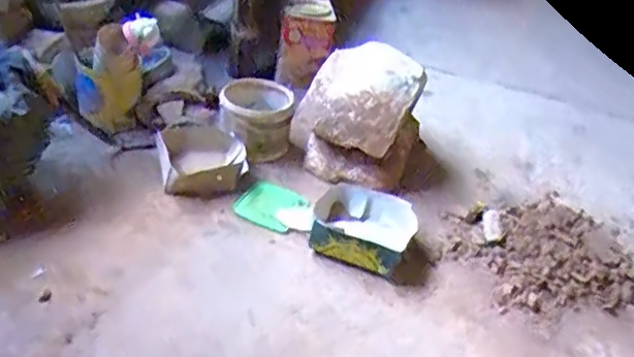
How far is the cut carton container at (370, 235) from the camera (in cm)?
126.7
